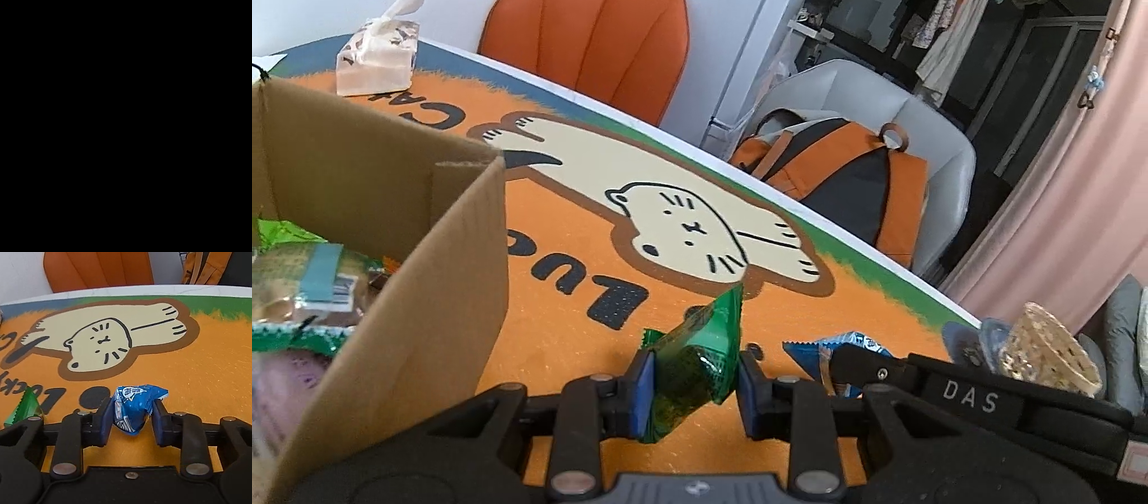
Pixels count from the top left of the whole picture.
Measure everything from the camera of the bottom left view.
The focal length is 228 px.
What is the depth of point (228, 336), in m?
0.240
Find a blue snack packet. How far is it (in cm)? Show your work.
Pixel: (133, 407)
Endpoints: (115, 425), (148, 384)
Span in the image = √((148 - 115)² + (425 - 384)²) = 53 px
Physical span ≈ 3.3 cm
Depth = focal length × physical span / span in the image = 228 × 3.3 / 53 = 14.2 cm
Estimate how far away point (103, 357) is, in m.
0.284
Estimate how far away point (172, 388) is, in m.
0.213
